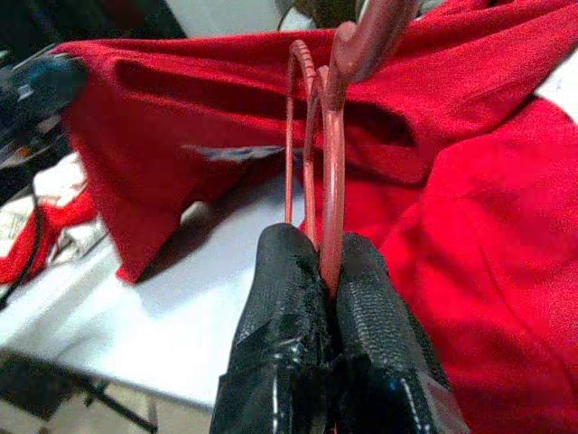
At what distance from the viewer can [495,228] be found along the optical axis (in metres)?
0.170

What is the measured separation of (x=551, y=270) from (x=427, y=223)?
0.180ft

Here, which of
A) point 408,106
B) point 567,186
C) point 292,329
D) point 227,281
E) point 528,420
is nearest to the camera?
point 292,329

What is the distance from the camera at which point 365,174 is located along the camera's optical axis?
27.1 centimetres

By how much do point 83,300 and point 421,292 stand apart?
382 millimetres

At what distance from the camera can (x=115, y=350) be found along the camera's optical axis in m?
0.315

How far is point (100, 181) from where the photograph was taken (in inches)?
12.02

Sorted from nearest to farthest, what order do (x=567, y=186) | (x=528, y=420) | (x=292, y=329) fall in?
(x=292, y=329) → (x=528, y=420) → (x=567, y=186)

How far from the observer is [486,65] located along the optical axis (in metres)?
0.225

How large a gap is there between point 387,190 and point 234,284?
0.147 m

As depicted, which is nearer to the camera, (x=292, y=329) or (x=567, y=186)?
(x=292, y=329)

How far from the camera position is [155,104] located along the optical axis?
25.4 cm

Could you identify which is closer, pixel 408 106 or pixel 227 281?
pixel 408 106

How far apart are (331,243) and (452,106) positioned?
0.611 feet

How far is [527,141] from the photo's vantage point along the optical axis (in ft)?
0.630

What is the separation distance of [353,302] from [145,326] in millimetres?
300

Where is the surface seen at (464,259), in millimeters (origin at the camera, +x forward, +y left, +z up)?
(167, -81, -20)

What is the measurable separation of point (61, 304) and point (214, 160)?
25.8cm

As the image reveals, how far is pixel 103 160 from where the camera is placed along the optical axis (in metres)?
0.298

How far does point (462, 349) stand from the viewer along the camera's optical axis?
14.5 centimetres

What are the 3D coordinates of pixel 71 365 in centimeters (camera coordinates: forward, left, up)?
(32.7, 19.0, -13.3)

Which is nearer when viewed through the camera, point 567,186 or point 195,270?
point 567,186

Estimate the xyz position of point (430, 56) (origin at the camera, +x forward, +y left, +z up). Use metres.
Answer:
(0.241, -0.095, 0.105)
